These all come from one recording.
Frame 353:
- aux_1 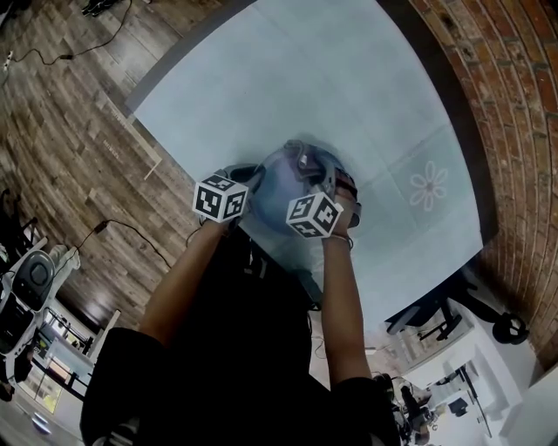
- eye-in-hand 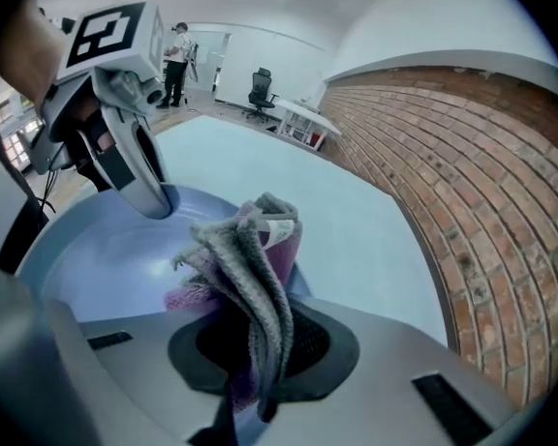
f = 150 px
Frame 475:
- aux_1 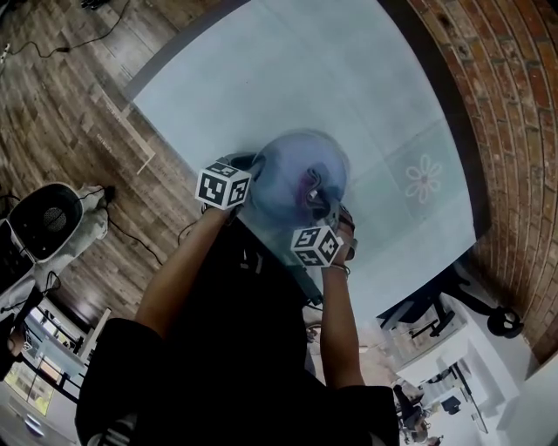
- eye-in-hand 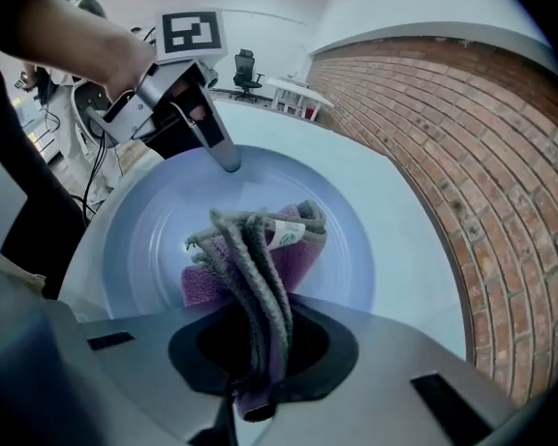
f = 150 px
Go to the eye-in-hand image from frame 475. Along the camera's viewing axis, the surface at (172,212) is 12.7 cm out.
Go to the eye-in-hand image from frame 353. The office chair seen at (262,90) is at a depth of 234.8 cm.
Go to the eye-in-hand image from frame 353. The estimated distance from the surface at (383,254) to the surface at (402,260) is 6.8 cm.
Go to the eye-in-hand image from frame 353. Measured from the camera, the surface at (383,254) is 22.6 cm away.
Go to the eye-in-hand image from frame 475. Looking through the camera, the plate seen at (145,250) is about 10.2 cm away.
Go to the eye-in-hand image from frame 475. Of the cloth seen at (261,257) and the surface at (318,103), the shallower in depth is the cloth seen at (261,257).
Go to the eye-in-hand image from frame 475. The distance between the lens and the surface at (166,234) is 11.8 cm.
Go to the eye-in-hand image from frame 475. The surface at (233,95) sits 252.7 cm from the camera.
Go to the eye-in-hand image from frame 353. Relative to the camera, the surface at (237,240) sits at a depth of 7.8 cm.
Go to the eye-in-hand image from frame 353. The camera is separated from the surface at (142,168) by 7.5 cm.
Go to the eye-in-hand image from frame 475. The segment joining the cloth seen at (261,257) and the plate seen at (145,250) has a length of 11.2 cm.
